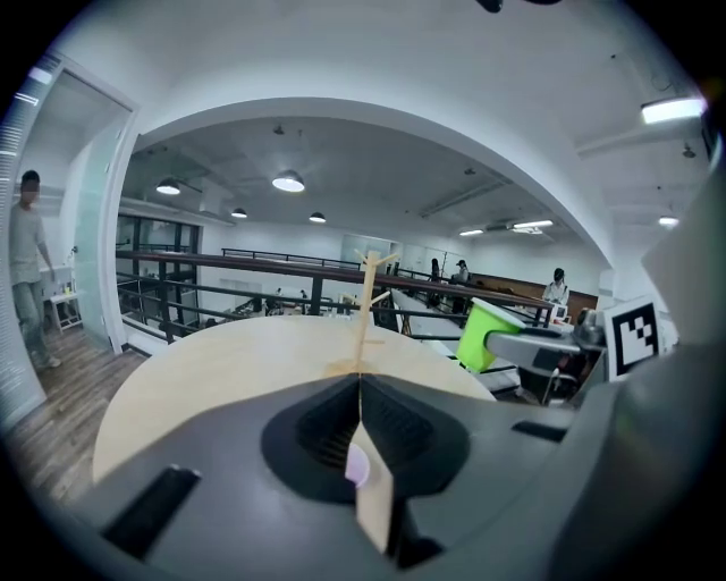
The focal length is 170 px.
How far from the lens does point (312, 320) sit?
764 mm

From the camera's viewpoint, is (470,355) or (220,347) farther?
(220,347)

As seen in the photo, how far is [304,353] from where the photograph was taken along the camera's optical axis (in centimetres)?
50.1

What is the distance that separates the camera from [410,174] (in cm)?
341.3

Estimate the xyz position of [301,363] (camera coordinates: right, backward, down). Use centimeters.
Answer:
(-16.7, -44.8, 20.8)

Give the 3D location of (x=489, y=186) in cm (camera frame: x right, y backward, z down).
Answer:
(292.3, -296.6, -235.0)

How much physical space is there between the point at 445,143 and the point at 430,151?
2.216 m

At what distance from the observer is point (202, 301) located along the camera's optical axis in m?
4.424

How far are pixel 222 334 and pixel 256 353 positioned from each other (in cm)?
17.9

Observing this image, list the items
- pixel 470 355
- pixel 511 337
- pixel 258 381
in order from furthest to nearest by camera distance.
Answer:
pixel 258 381, pixel 470 355, pixel 511 337

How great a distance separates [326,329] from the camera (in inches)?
27.34

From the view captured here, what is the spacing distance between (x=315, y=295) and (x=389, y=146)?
3.171 m

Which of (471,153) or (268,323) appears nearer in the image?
(268,323)

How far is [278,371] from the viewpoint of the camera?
1.303ft

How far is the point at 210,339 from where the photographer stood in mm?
440

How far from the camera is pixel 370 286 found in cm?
38.1

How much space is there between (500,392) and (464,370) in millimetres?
1518

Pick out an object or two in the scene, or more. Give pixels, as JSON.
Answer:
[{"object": "pink cup", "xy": [354, 465]}, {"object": "person", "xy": [25, 272]}]
